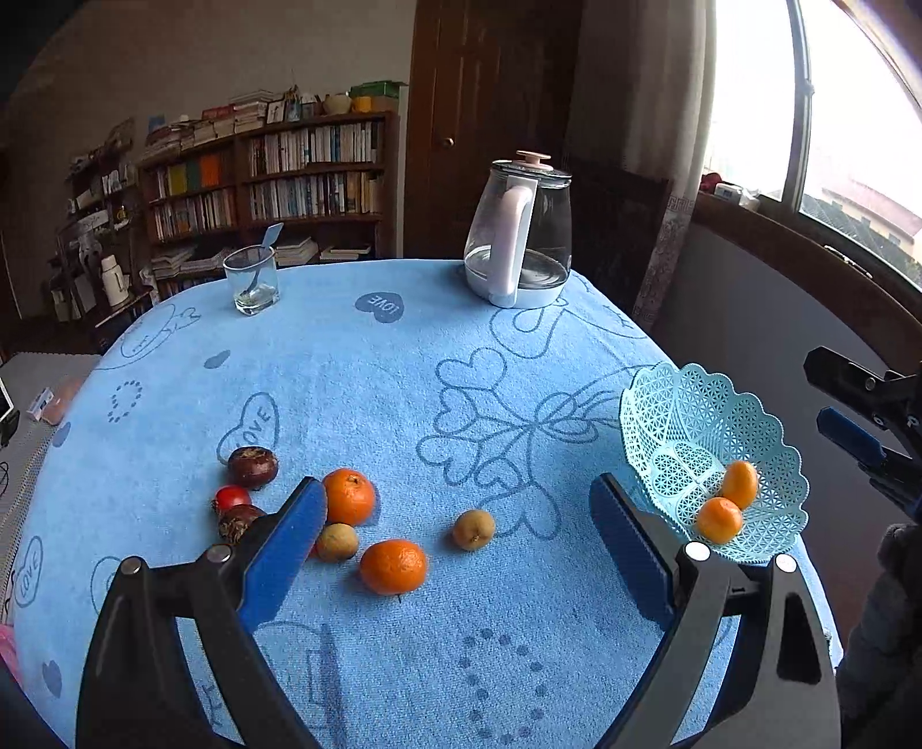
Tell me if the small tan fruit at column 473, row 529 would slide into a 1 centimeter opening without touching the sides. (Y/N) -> N.
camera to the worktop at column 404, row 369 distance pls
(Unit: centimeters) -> The worktop at column 404, row 369 sits about 34.6 centimeters away.
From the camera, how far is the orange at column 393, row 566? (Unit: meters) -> 0.173 meters.
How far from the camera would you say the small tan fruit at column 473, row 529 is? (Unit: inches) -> That's 8.1 inches.
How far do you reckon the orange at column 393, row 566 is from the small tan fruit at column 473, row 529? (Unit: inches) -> Straight line: 2.2 inches.
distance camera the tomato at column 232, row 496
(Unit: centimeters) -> Around 19.9 centimeters.
